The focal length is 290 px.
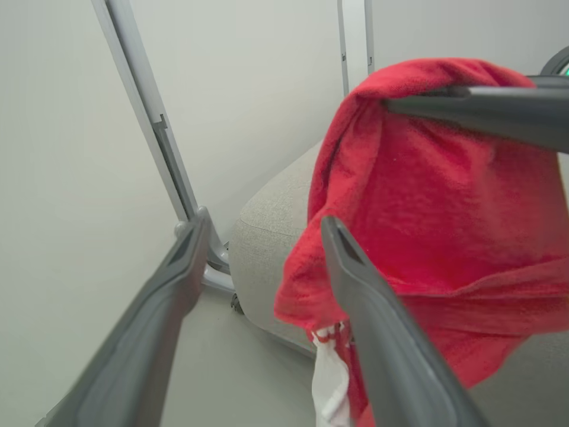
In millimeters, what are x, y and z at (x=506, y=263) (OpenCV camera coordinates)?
(95, 21, 125)

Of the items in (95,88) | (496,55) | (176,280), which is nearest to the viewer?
(176,280)

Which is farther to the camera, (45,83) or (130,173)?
(130,173)

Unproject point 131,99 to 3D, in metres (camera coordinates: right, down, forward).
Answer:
(-0.328, -0.245, 0.597)

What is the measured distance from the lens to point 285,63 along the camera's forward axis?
1028mm

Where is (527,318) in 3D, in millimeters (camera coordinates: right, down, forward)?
(109, 47, 131)

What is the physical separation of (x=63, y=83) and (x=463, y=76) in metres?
0.63

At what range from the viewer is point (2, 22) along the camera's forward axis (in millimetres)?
401

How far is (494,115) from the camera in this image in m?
0.10

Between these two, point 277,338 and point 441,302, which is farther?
point 277,338

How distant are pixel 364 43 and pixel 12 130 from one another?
1.40 metres

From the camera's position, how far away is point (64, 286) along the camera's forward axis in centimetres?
54.3

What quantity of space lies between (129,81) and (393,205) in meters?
0.65

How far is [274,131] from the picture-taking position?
1.04 meters

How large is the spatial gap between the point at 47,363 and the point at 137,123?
51.6cm

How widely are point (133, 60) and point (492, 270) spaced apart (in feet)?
2.33

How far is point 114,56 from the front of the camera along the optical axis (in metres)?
0.55

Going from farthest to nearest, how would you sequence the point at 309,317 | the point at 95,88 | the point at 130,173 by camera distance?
1. the point at 130,173
2. the point at 95,88
3. the point at 309,317

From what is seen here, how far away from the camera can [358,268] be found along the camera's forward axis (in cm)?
7.9

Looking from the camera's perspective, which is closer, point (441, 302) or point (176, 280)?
point (176, 280)

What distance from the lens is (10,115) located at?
0.43m

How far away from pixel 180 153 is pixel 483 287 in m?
0.71

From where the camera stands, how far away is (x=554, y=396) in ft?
0.95
